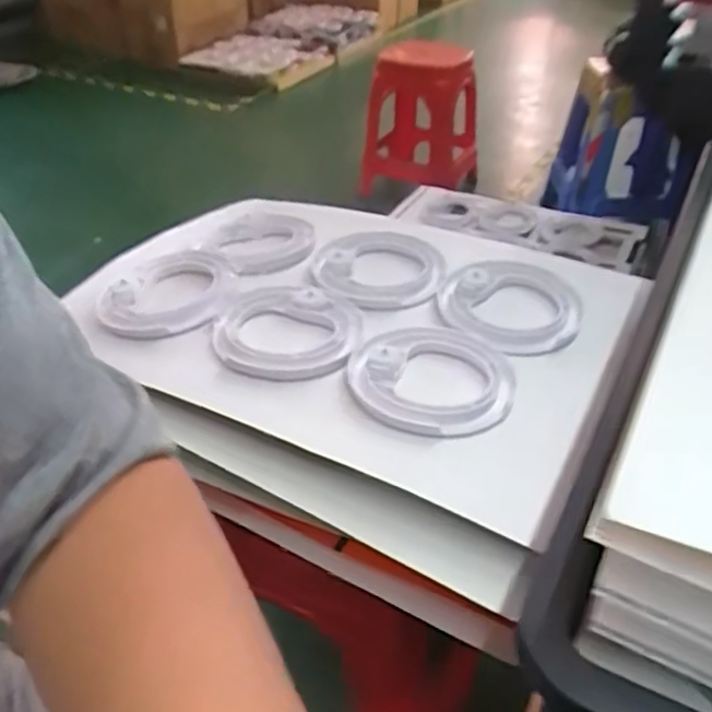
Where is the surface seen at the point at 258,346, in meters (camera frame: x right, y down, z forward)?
(-0.083, -0.008, 0.571)

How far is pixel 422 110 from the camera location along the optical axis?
7.126 ft

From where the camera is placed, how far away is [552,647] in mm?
221

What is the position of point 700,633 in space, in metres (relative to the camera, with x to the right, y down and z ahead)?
(0.105, 0.085, 0.205)

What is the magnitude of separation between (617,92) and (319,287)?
4.459 feet

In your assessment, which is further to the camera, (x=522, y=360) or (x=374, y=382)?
(x=522, y=360)

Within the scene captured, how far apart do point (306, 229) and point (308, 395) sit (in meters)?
0.28

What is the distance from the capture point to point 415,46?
76.87 inches

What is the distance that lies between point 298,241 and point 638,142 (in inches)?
65.24

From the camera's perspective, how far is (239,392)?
0.54 m

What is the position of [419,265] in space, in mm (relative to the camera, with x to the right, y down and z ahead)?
(66, -93, 694)

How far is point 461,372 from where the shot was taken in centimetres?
56.4

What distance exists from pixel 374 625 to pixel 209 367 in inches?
9.66

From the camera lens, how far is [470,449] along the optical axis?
49.6 cm

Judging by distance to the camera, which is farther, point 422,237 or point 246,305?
point 422,237

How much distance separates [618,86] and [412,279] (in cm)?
130.7

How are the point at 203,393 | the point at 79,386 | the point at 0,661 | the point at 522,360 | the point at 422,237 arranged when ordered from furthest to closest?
the point at 422,237 → the point at 522,360 → the point at 203,393 → the point at 0,661 → the point at 79,386

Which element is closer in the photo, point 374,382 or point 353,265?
point 374,382

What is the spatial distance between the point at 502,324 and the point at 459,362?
0.220 feet

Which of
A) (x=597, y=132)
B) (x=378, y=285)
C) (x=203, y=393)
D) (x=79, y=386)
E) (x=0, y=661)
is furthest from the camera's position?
(x=597, y=132)

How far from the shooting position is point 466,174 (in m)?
2.29

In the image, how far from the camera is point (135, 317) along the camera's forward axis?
25.11 inches

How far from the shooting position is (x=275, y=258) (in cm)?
71.6
